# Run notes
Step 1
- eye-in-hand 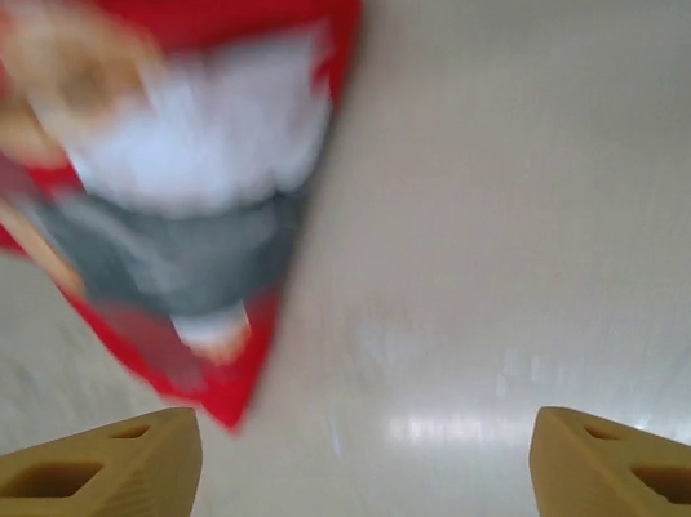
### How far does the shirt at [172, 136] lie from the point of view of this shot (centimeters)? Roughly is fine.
The camera sees the shirt at [172, 136] at a depth of 18 cm.

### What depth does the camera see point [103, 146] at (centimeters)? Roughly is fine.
In this image, the depth of point [103, 146] is roughly 19 cm.

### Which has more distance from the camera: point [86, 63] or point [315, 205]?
For point [315, 205] versus point [86, 63], the deeper object is point [315, 205].

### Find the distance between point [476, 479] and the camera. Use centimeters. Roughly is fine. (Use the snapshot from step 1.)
Point [476, 479] lies at roughly 21 cm from the camera.

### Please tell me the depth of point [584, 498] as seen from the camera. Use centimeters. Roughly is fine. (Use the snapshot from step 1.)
Seen from the camera, point [584, 498] lies at a depth of 7 cm.

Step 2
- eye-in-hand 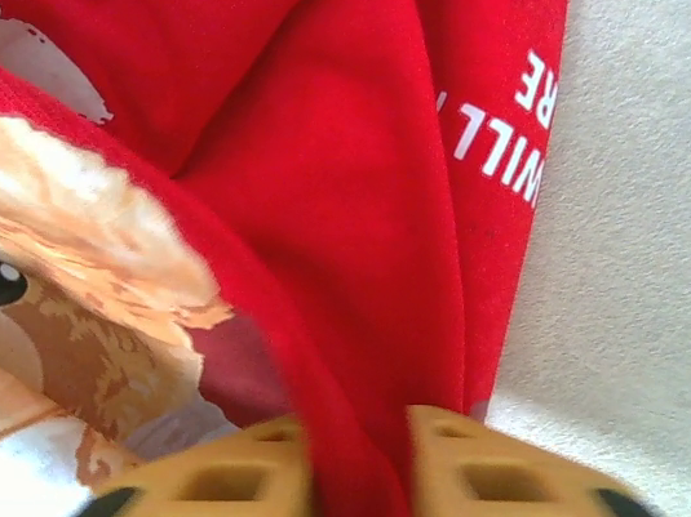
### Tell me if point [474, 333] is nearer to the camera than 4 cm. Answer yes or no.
No

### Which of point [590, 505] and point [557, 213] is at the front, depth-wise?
Between point [590, 505] and point [557, 213], the one more in the foreground is point [590, 505].

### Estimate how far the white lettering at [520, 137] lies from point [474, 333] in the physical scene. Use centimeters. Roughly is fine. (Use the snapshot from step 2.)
Point [474, 333] and the white lettering at [520, 137] sit about 4 cm from each other.

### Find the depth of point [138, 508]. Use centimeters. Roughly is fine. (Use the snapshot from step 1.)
The distance from the camera to point [138, 508] comes out to 7 cm.

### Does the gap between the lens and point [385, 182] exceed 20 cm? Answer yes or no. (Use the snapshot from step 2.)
No

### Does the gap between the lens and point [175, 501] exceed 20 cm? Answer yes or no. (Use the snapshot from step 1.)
No

